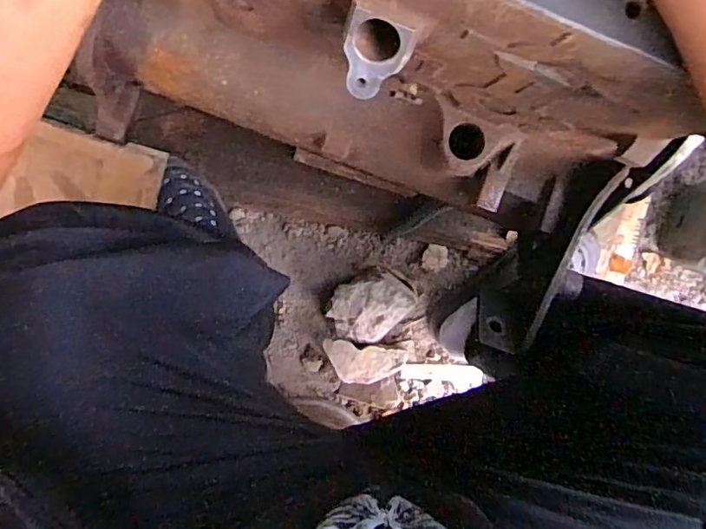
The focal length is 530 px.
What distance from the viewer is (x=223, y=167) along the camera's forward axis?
0.693 m

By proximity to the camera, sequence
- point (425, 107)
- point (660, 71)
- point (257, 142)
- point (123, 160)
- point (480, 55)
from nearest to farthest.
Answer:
1. point (660, 71)
2. point (480, 55)
3. point (425, 107)
4. point (123, 160)
5. point (257, 142)

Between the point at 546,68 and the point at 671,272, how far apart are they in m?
0.612

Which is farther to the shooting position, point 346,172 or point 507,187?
point 346,172

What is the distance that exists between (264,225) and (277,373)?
214 millimetres

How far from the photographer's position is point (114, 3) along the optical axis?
0.459m

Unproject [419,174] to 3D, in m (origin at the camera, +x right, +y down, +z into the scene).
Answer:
(0.068, -0.092, 0.548)

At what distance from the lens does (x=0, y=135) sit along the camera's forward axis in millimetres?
223

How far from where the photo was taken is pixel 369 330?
29.35 inches

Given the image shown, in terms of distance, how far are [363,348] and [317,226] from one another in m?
0.182

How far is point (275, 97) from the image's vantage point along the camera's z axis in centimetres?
50.8

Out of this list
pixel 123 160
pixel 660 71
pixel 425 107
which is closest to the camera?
pixel 660 71

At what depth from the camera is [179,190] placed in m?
0.650

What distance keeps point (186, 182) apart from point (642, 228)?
0.624 meters

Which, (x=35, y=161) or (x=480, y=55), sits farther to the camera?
(x=35, y=161)

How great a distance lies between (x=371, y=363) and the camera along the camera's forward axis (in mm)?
756

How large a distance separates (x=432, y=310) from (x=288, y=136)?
0.353 m

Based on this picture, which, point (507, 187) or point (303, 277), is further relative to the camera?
point (303, 277)

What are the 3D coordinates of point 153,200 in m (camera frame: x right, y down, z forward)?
(-0.234, -0.075, 0.623)

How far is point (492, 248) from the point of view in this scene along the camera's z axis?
29.36 inches

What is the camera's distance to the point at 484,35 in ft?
0.970

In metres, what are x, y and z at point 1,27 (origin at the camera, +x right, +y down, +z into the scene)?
(-0.130, -0.088, 0.197)

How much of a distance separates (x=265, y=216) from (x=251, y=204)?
0.026 metres
